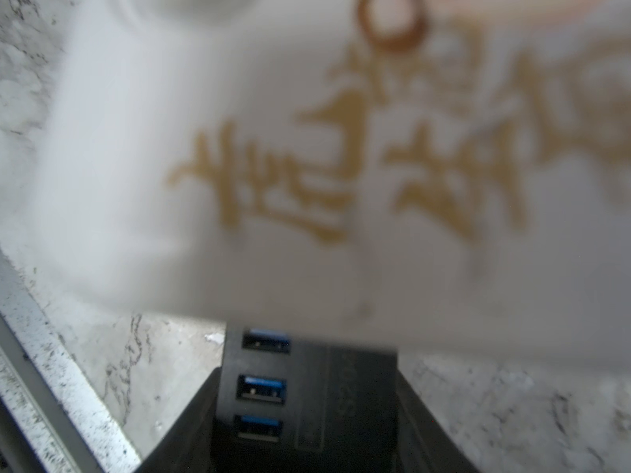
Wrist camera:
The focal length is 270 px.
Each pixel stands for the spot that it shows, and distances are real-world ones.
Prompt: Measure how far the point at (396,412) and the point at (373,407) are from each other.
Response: Around 0.6 centimeters.

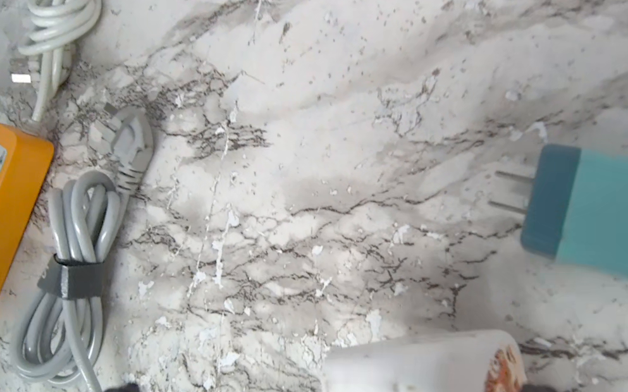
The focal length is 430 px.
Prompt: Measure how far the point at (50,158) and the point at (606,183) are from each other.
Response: Around 39.7 centimeters.

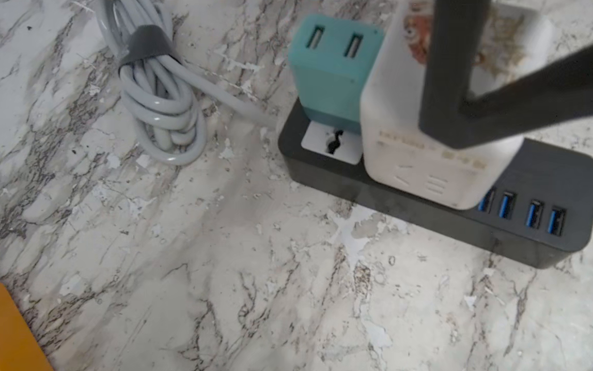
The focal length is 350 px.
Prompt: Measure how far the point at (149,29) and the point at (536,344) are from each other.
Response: Around 28.5 centimeters.

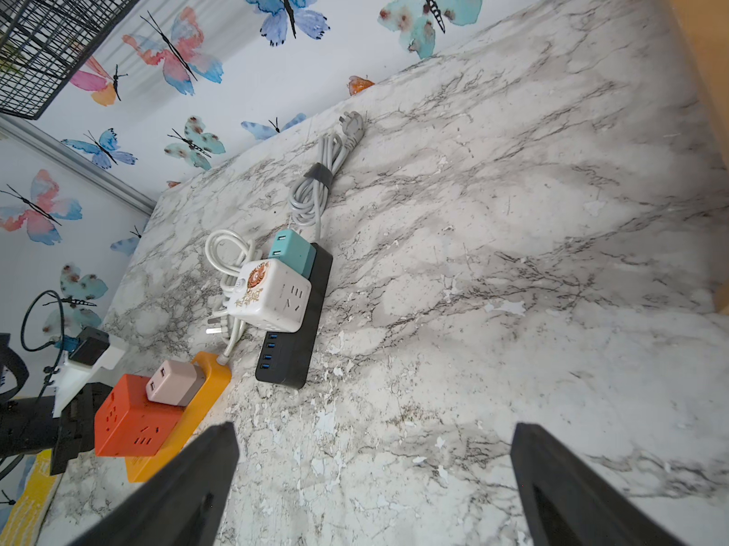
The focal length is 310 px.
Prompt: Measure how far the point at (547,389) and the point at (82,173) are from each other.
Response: Around 97.8 centimeters.

